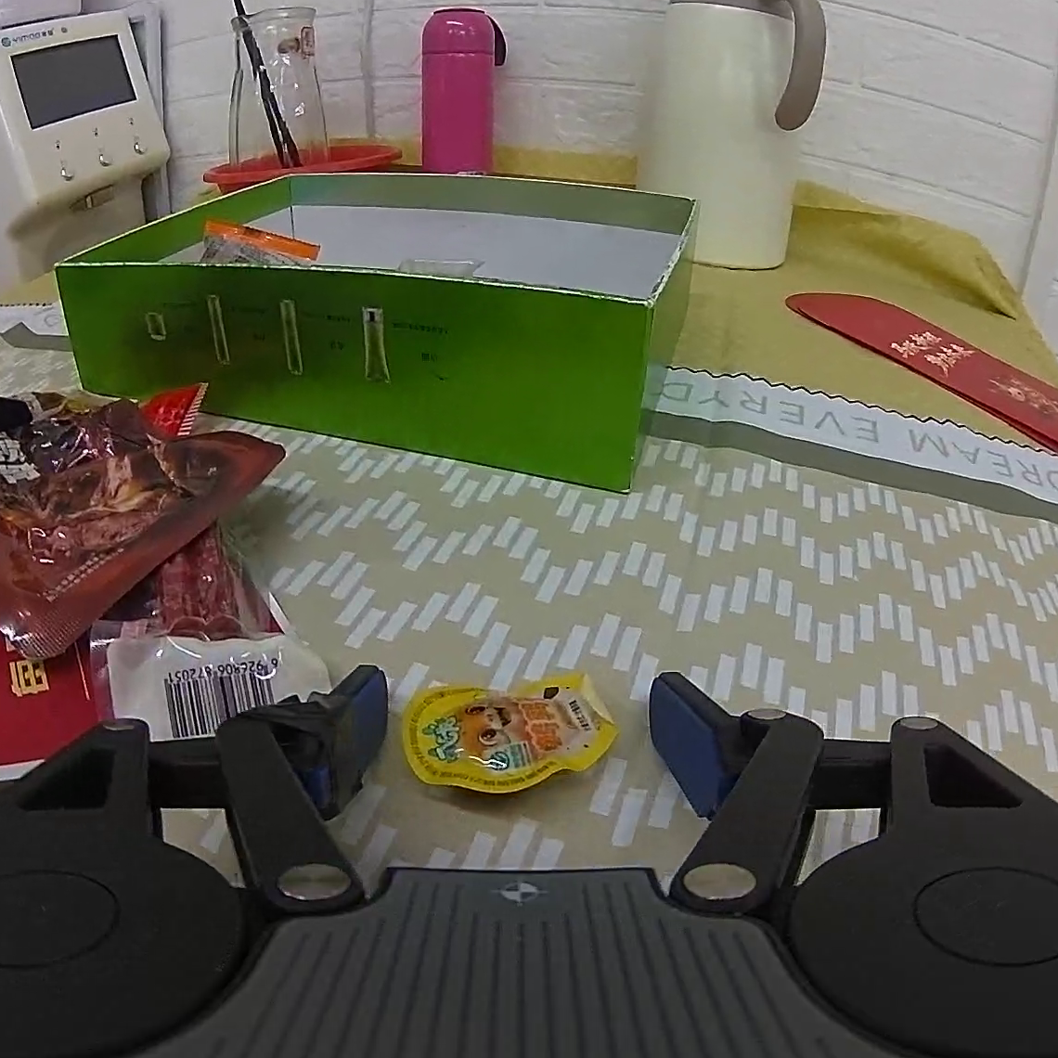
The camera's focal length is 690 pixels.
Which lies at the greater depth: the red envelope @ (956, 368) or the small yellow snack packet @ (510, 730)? The red envelope.
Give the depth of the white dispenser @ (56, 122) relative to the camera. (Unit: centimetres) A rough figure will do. 52 cm.
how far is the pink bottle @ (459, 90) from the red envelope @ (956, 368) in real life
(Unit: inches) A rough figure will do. 17 in.
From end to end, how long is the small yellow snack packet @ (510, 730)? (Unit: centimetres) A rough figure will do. 5 cm.
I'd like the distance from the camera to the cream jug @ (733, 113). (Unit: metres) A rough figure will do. 0.43 m.
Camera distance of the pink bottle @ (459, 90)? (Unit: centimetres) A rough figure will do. 51 cm.
